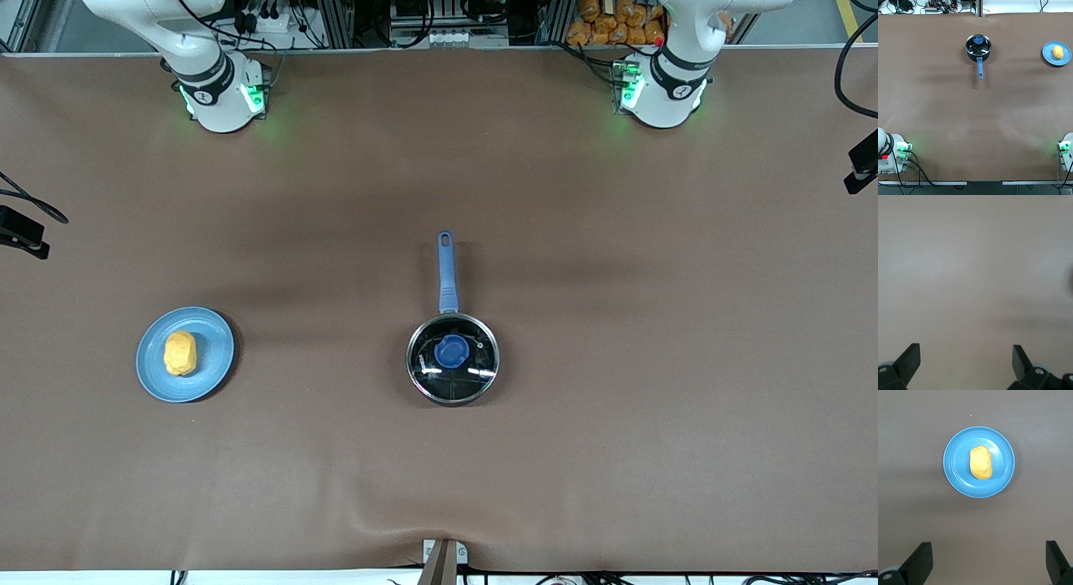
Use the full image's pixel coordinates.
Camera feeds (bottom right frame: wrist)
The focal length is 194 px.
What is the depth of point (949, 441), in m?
0.545
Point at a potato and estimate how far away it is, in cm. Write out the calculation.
Position in the image: (981, 462)
Opposite edges: (981, 445), (981, 479)
Span in pixels = 479 − 445 = 34 px
Physical span ≈ 9.0 cm
Distance from the camera = focal length × physical span ÷ span in pixels = 194 × 9.0 ÷ 34 = 51.4 cm
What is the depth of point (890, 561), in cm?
58.6
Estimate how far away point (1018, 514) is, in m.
0.575
